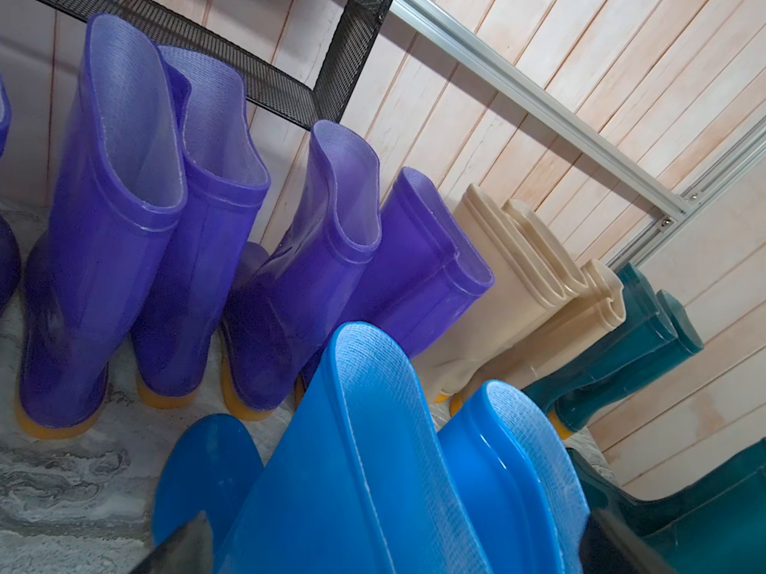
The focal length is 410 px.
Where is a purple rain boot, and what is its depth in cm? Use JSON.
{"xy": [118, 203], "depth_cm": 18.3}
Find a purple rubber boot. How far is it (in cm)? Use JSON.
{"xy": [283, 306], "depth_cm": 33.2}
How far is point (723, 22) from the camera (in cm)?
56.7
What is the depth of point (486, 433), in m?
0.204
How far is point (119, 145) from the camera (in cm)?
20.1
